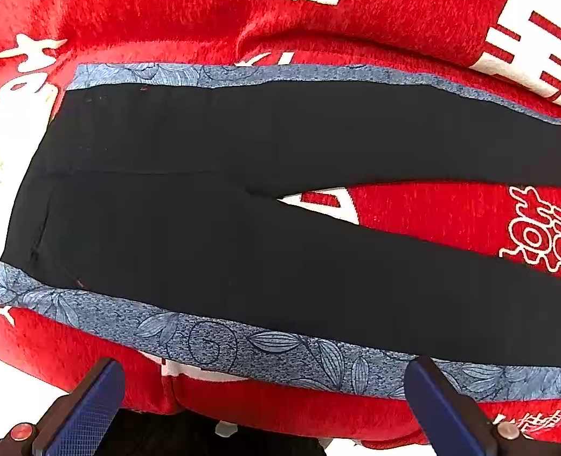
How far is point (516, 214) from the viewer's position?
331mm

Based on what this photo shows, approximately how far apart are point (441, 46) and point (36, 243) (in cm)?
55.7

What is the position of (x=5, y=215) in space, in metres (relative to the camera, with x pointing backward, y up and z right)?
(-0.315, 0.027, -0.347)

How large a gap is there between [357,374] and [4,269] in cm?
40.1

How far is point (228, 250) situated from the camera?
1.023ft

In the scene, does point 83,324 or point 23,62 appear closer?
point 83,324

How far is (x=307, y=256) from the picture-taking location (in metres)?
0.31

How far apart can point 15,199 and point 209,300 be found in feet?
0.95

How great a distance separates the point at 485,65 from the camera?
36.5cm

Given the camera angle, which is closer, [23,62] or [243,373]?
[243,373]

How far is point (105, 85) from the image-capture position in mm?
379

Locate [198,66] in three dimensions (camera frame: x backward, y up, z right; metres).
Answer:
(-0.401, 0.221, -0.107)

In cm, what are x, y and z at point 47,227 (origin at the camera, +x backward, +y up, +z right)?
(-30.8, 0.8, -26.2)

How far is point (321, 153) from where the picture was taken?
0.35m

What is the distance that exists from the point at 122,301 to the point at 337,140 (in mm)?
279

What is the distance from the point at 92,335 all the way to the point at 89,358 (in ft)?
0.10

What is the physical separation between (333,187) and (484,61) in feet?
1.00

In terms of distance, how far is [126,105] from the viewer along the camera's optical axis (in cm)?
36.9

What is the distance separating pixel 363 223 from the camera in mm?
327

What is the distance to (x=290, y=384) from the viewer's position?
0.942 ft
